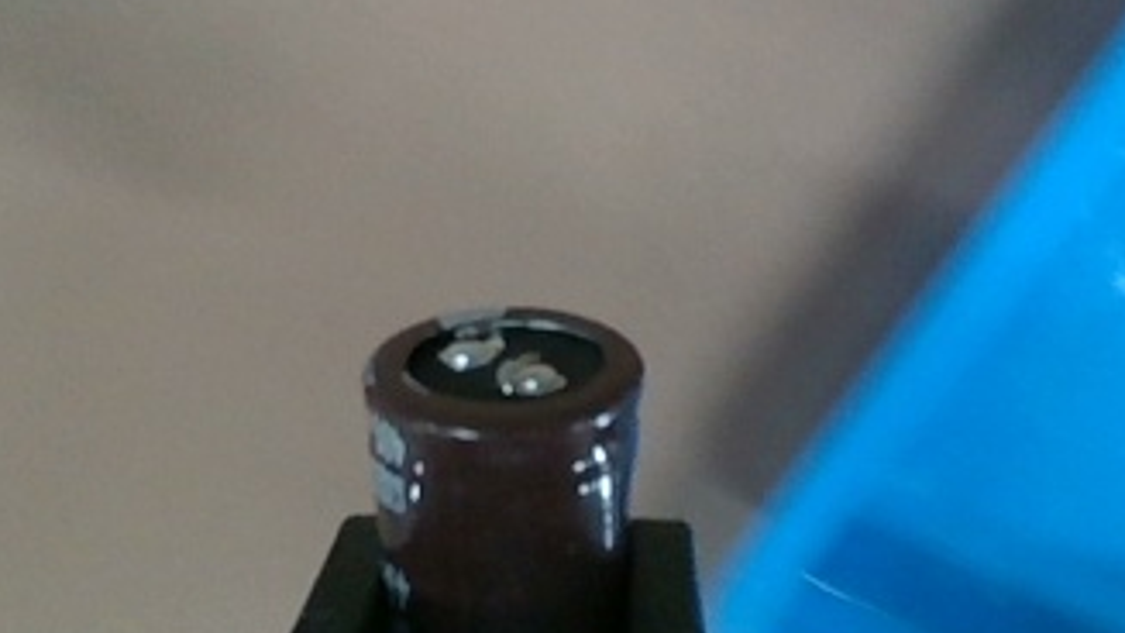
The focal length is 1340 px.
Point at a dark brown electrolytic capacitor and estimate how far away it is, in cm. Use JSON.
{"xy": [507, 607], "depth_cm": 13.5}
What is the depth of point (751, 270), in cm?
31.6
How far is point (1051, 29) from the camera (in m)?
0.294
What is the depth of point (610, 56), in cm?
29.5
